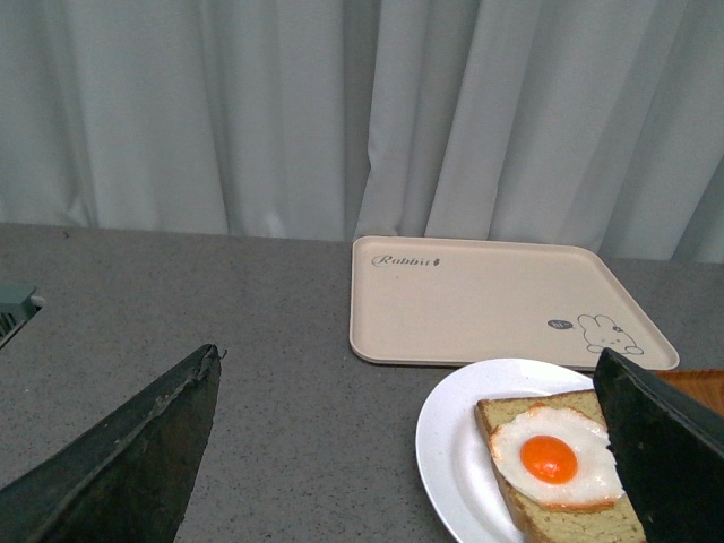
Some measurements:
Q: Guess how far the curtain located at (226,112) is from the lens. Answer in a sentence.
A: In camera coordinates, the curtain located at (226,112) has a depth of 60.8 centimeters.
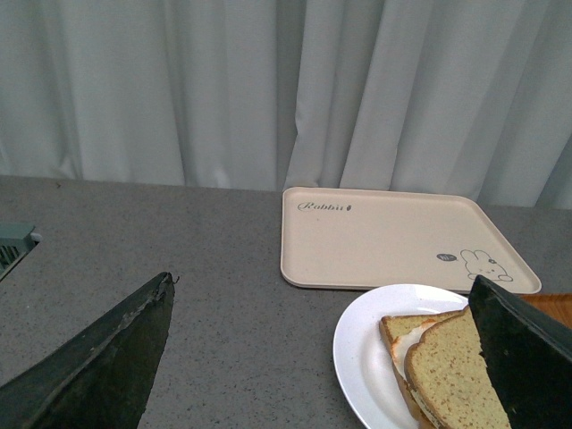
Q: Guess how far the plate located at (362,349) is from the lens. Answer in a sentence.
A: In camera coordinates, the plate located at (362,349) has a depth of 38.9 centimeters.
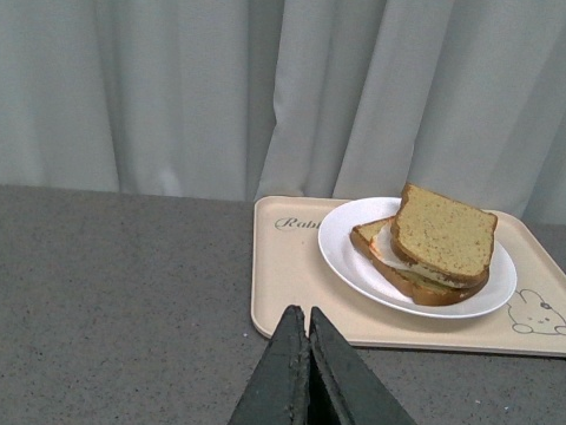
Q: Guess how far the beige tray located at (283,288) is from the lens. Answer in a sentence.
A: In camera coordinates, the beige tray located at (283,288) has a depth of 52.1 centimeters.
